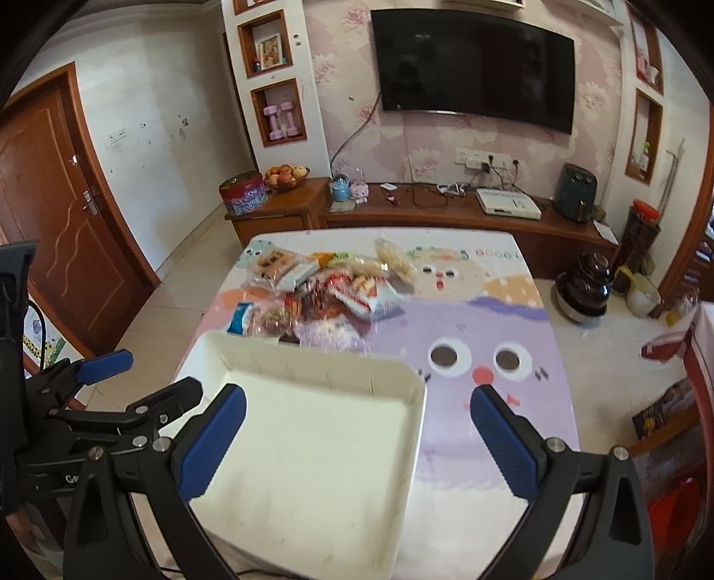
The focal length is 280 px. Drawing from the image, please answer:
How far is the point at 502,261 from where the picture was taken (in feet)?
1.678

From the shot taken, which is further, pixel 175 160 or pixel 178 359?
pixel 175 160

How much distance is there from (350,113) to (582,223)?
145.9cm

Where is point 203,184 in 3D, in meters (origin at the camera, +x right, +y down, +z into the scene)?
(-1.524, -1.214, 2.191)

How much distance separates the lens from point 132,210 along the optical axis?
1.472 metres

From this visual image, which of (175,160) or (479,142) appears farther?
(175,160)

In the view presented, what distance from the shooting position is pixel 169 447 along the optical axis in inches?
2.47

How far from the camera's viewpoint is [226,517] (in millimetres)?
244

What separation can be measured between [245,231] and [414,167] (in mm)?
1029

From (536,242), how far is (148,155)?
278.4 cm

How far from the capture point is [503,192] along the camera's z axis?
50.69 inches

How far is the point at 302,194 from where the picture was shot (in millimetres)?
1303

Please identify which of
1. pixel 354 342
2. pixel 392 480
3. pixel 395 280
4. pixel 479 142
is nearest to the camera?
pixel 392 480

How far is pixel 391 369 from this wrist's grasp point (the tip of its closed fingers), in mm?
182

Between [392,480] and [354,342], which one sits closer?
[392,480]

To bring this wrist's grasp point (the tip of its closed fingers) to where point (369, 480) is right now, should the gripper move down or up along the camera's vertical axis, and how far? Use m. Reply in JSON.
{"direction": "down", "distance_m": 0.169}

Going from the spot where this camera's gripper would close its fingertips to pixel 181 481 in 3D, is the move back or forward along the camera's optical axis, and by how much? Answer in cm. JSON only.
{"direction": "back", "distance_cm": 7.4}

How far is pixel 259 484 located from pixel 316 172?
156.5 cm

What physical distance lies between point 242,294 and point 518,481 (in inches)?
22.14

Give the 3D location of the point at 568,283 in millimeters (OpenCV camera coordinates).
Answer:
(1107, -127, 1119)

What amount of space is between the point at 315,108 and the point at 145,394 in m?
1.831

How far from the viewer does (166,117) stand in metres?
1.472

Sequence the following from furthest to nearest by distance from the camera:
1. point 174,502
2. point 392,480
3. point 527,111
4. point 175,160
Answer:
1. point 175,160
2. point 527,111
3. point 392,480
4. point 174,502

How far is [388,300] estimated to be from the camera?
416 mm

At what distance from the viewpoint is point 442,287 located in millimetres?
479

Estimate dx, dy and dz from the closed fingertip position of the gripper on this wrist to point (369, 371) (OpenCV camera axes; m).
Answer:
(0.013, 0.039, 0.188)

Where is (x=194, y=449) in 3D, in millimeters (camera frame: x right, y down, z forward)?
(-52, 45, 66)
